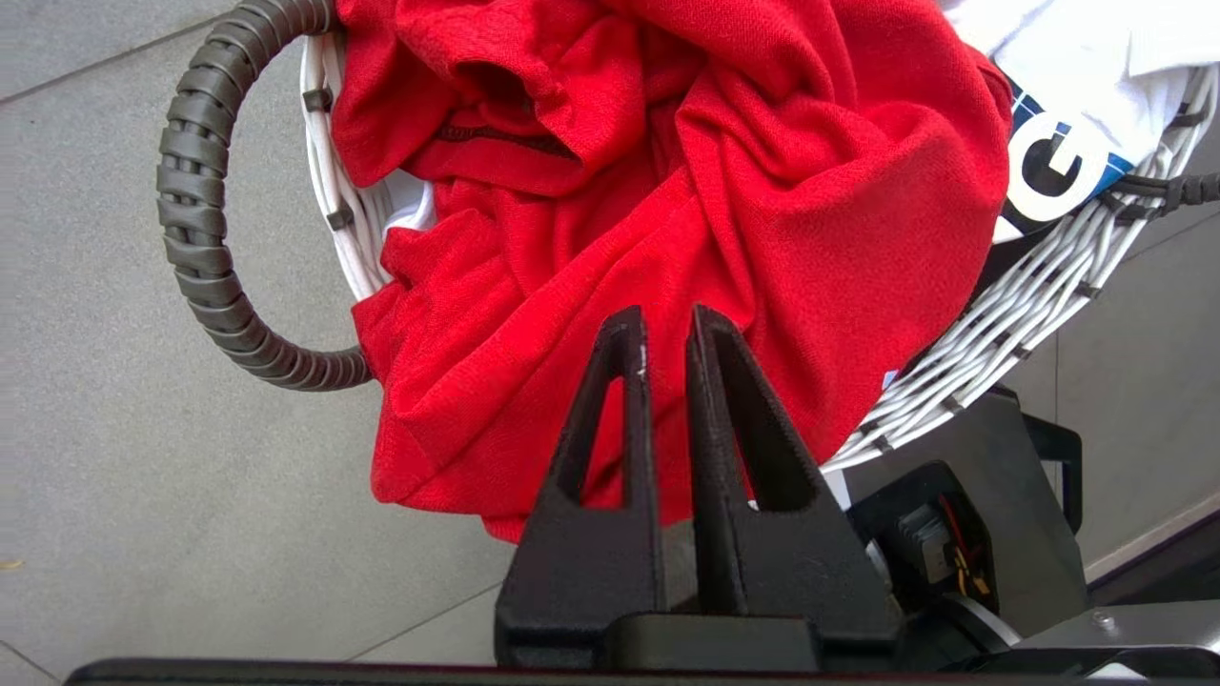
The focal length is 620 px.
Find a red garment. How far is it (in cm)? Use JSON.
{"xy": [730, 155], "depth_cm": 16.3}
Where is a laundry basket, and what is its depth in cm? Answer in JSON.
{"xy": [1052, 282], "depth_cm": 31.8}
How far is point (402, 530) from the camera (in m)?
0.70
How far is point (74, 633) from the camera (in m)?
0.63
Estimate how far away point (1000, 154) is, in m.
0.16
